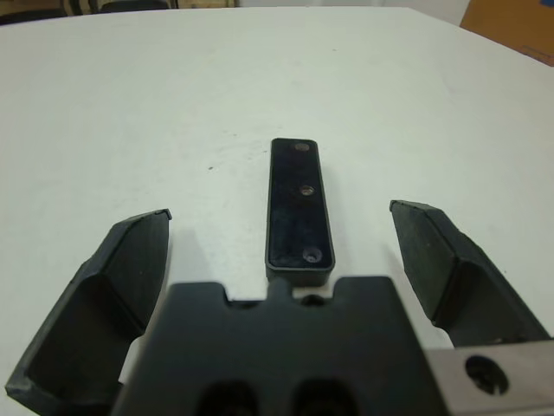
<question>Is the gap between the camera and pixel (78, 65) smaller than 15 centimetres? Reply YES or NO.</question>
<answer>NO</answer>
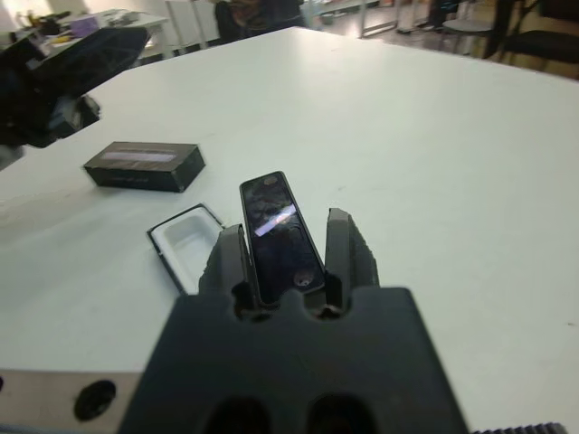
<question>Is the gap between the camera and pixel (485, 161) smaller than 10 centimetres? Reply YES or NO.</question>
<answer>NO</answer>
